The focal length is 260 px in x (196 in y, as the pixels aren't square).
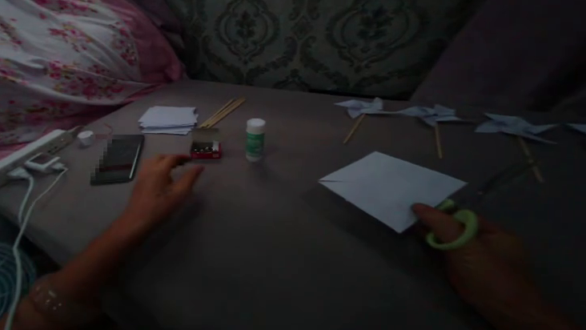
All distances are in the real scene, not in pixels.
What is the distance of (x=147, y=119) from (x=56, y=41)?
329mm

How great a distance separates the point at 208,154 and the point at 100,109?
1.182 ft

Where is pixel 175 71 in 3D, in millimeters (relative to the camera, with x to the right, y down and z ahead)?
(-374, -410, 743)

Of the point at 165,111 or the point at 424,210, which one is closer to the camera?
the point at 424,210

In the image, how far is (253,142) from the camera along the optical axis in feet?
1.366

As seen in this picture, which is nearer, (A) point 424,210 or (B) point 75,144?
(A) point 424,210

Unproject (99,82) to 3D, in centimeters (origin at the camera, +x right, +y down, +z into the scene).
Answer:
(-46.0, -26.1, 49.4)

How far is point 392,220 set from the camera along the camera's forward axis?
0.332 m

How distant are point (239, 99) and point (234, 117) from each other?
12.5 cm

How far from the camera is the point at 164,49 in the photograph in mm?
653

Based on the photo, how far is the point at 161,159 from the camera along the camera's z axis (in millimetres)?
313

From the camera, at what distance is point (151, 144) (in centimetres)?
45.5

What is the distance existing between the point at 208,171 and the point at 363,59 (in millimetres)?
637

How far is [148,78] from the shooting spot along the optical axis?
2.182ft

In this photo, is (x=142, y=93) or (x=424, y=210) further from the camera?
(x=142, y=93)

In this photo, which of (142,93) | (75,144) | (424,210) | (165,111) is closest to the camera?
(424,210)

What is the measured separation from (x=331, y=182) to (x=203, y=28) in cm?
80.7

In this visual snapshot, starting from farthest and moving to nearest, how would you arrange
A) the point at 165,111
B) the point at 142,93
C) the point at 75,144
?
the point at 142,93, the point at 165,111, the point at 75,144

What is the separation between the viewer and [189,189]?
31.1 cm

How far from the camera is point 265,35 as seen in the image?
2.436ft

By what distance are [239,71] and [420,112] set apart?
0.559 metres

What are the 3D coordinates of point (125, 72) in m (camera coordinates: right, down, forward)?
(-0.433, -0.324, 0.556)

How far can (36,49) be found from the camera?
39.2 centimetres
